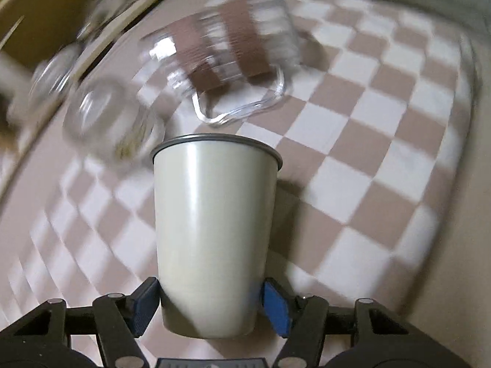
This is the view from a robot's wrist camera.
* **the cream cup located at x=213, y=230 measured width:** 57 millimetres
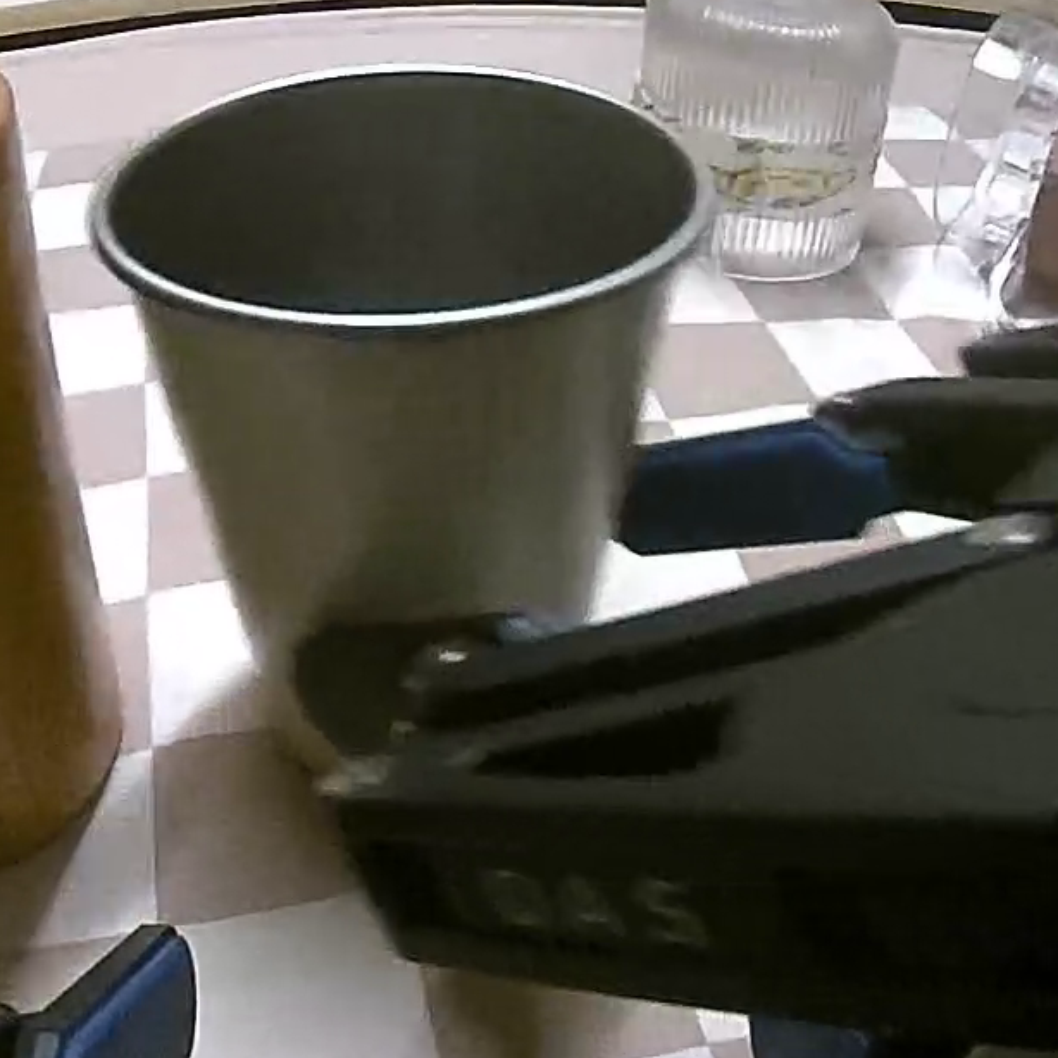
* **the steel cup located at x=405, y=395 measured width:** 64 millimetres
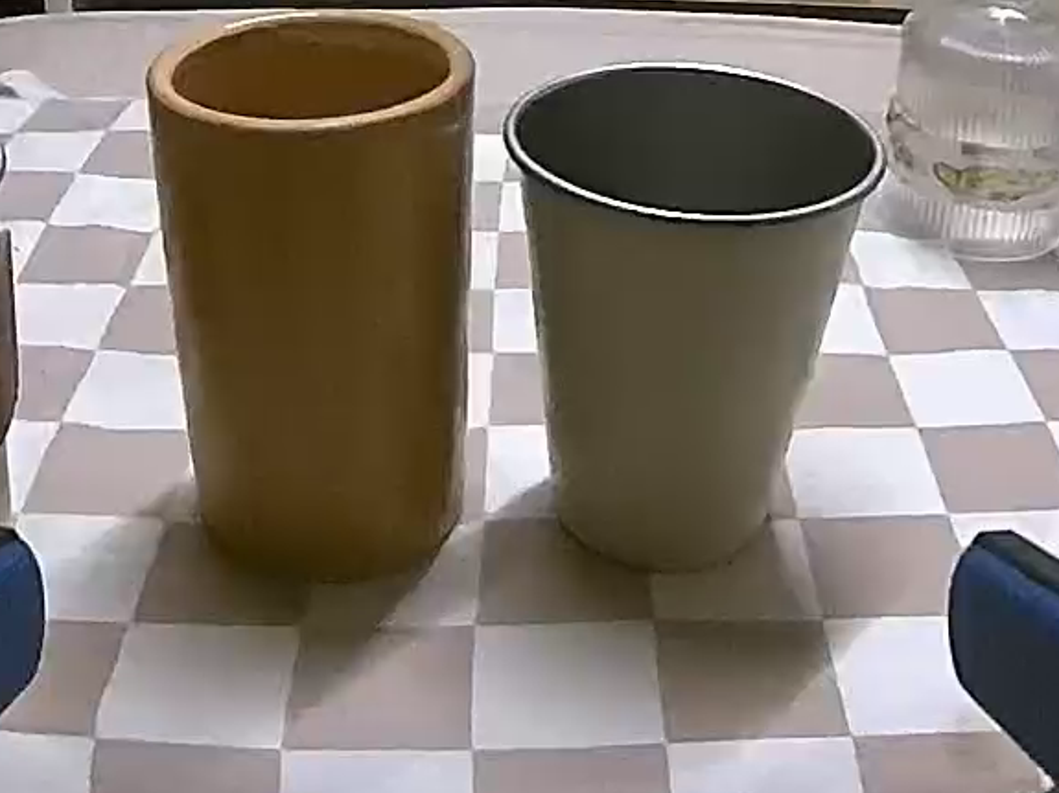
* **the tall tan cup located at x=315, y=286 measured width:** 65 millimetres
